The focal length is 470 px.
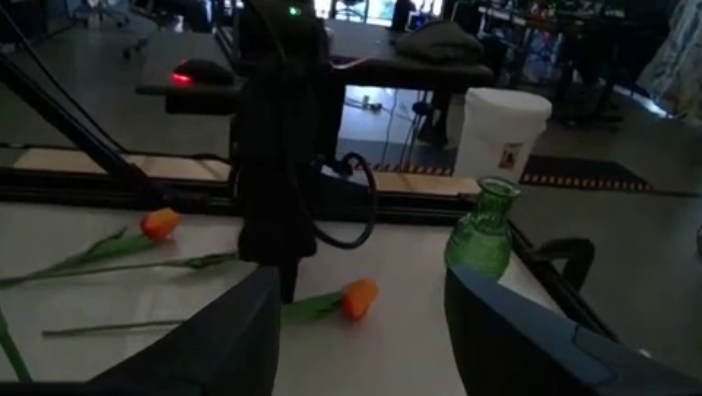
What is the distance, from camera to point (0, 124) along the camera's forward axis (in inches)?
100.52

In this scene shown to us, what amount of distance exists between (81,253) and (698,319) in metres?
2.436

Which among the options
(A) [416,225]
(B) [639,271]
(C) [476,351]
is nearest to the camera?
(C) [476,351]

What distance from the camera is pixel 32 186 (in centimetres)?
60.0

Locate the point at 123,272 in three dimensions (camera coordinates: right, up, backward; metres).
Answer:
(-0.246, -0.080, -0.496)

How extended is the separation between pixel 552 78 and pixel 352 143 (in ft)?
8.369

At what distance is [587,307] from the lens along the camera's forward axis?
567mm

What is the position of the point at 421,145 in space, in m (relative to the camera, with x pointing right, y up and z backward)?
(0.486, 0.369, -3.384)

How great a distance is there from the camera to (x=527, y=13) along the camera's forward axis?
4.541 metres

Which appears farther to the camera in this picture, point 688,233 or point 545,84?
point 545,84

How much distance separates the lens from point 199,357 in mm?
62

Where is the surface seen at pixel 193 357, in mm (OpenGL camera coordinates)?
(-21, -21, -62)

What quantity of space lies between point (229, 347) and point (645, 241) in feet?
10.150

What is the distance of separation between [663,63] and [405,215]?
18.239ft

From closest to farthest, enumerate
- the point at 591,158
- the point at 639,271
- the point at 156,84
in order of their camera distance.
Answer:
1. the point at 156,84
2. the point at 639,271
3. the point at 591,158

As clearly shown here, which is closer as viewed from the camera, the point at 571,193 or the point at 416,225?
the point at 416,225

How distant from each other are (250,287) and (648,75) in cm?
615.1

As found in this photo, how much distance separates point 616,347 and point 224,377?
5.7 cm

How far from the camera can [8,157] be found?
65.5 centimetres

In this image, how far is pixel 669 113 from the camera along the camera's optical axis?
5.140 m

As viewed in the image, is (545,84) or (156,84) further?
(545,84)

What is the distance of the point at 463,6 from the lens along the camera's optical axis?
4.601 metres

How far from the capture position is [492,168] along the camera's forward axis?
2627mm
